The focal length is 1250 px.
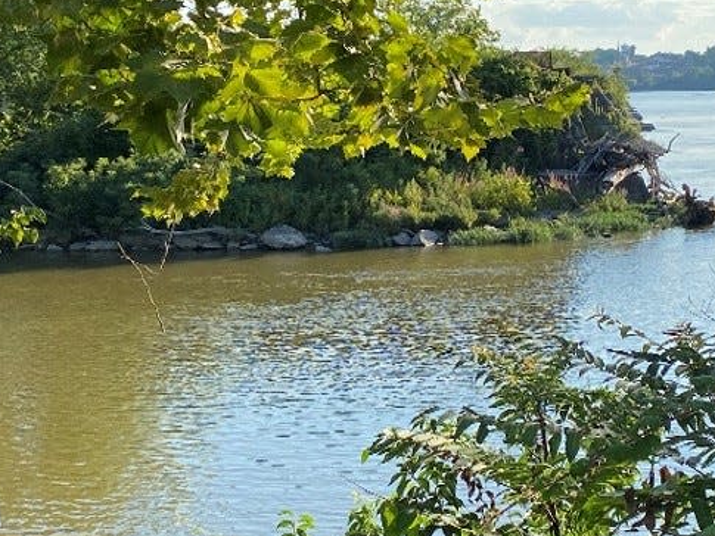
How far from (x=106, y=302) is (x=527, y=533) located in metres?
19.8

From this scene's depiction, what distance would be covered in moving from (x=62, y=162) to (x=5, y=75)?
15.4ft

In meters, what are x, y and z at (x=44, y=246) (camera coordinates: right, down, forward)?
(-7.93, -0.54, 31.58)

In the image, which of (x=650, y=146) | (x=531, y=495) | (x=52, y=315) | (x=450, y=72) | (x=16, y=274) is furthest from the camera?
(x=650, y=146)

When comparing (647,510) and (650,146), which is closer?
(647,510)

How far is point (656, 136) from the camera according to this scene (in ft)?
240

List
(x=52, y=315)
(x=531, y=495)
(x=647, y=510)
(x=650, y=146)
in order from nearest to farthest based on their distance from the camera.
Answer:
(x=647, y=510) → (x=531, y=495) → (x=52, y=315) → (x=650, y=146)

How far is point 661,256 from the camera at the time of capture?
25898 millimetres

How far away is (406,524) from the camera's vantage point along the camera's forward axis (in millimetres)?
3516

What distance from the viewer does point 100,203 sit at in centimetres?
3087

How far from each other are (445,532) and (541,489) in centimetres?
31

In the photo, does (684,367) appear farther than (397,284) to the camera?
No

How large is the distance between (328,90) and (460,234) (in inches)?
1065

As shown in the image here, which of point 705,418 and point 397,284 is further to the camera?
point 397,284

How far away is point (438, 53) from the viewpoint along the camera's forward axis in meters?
2.58

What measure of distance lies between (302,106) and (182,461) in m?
9.78

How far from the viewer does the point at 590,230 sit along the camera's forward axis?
30803 millimetres

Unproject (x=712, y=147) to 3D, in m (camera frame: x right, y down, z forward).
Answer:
(17.33, -5.86, 60.77)

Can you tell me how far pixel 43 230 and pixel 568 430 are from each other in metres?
30.2

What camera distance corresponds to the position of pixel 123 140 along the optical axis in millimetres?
33084

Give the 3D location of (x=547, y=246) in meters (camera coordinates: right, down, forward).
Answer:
(4.39, -0.49, 28.77)

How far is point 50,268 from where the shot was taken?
28101 millimetres

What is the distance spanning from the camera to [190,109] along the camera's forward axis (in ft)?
6.96
